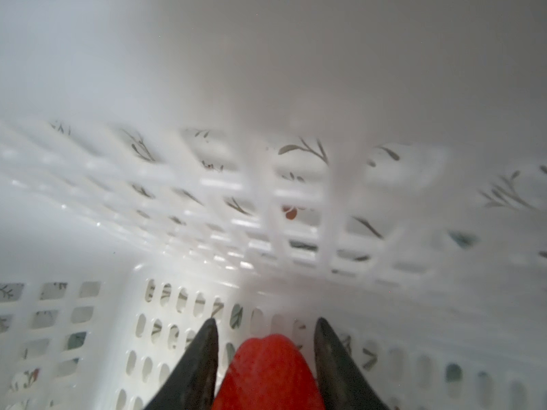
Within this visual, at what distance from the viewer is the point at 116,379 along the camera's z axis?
0.115 m

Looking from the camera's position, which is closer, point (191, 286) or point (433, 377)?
point (433, 377)

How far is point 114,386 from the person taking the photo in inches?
4.49

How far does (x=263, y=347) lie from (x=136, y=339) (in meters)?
0.072

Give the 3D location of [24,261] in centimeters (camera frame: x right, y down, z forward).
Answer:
(-11.0, 2.3, 10.0)

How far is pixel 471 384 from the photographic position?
0.085 meters

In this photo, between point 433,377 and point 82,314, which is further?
point 82,314

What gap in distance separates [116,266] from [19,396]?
0.207 feet

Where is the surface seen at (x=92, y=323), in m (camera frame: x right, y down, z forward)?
(-0.095, 0.058, 0.120)

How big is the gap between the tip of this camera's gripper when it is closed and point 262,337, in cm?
0.8

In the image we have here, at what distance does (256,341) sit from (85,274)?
9.7 centimetres

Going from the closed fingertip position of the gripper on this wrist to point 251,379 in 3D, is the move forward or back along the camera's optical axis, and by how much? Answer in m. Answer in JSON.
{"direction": "back", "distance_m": 0.017}

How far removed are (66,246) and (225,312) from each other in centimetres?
8.6

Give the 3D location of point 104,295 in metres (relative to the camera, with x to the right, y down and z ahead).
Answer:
(-0.091, 0.045, 0.122)

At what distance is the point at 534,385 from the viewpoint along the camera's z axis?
0.267 ft

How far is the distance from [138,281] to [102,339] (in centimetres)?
3.2

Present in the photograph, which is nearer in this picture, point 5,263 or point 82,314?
point 5,263

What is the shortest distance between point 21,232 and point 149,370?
0.268 ft

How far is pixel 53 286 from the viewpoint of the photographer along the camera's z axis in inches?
4.34

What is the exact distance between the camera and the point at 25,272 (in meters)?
0.100

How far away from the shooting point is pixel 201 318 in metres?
0.111

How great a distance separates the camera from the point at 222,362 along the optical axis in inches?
2.88

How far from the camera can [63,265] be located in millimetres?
113

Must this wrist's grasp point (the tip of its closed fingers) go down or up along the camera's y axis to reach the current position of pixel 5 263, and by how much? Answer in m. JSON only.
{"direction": "up", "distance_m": 0.026}

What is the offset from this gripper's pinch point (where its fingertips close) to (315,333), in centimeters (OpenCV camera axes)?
(1.9, 0.1, 0.2)
